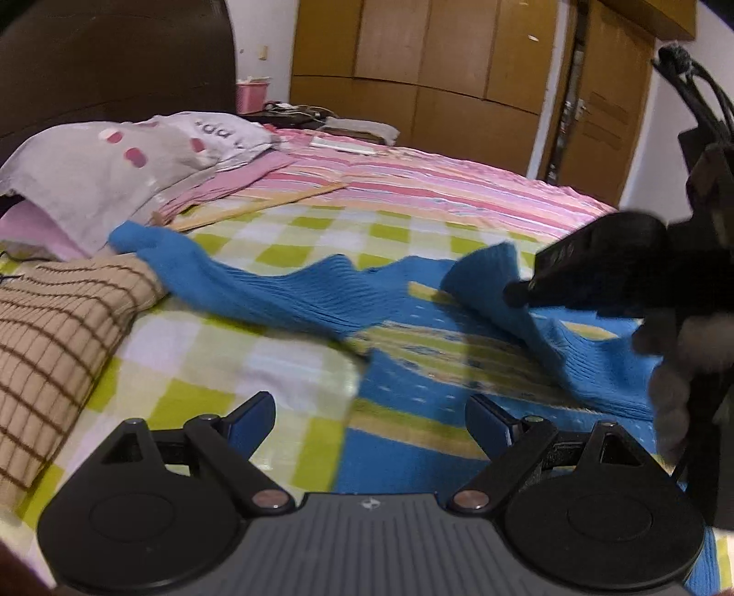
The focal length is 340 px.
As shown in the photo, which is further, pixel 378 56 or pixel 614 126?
pixel 614 126

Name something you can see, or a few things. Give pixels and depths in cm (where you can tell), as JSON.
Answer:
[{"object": "sleeve", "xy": [528, 317]}, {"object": "green-and-white checked cloth", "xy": [298, 239], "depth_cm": 41.4}, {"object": "door", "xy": [601, 106], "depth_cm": 187.7}, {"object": "tan grid-patterned fabric", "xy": [55, 330]}]

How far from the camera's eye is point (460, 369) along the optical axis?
26.0cm

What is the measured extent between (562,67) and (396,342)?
2.982m

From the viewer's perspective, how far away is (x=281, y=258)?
37.1 cm

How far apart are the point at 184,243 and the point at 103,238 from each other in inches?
5.39

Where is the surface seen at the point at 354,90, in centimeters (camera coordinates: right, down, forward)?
(-10.3, -146.2, 185.1)

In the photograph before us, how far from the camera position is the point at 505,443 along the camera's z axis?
0.101m

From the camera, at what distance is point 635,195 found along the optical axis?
7.482 ft

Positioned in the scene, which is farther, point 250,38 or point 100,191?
point 250,38

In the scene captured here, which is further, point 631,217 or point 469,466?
point 469,466

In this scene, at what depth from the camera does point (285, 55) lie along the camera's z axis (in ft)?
5.438

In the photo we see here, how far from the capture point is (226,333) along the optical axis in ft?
0.864

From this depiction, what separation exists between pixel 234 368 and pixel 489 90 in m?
2.273

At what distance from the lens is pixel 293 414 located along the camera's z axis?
220 mm

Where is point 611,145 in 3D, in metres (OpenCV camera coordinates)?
(2.044, -1.465, 2.087)

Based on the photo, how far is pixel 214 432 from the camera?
3.32 inches

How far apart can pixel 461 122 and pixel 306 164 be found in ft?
5.231
